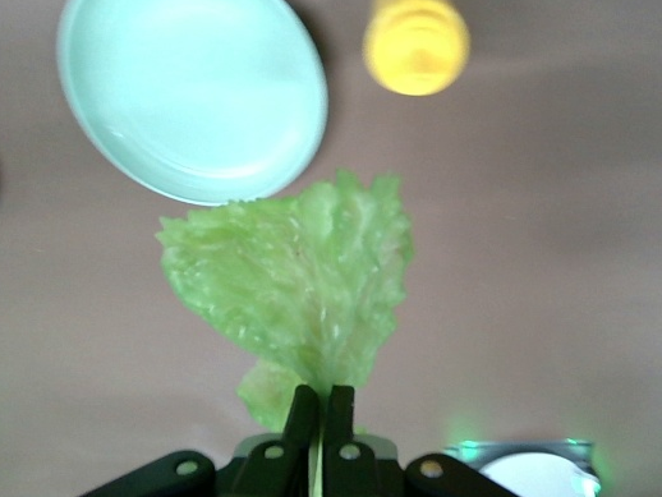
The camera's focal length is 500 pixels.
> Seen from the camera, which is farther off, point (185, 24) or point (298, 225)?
Point (185, 24).
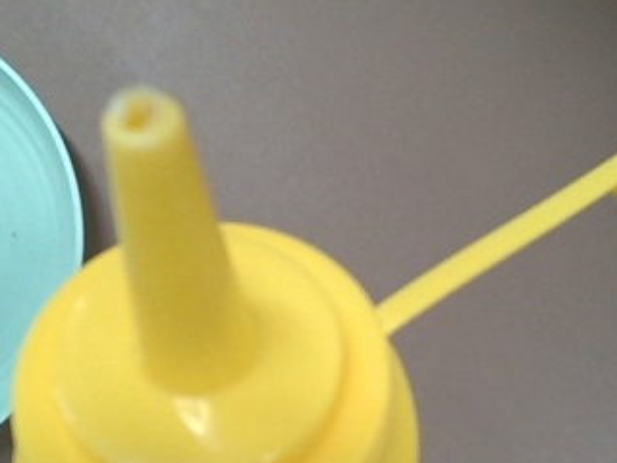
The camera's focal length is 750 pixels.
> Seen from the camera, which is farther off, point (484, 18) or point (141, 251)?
Point (484, 18).
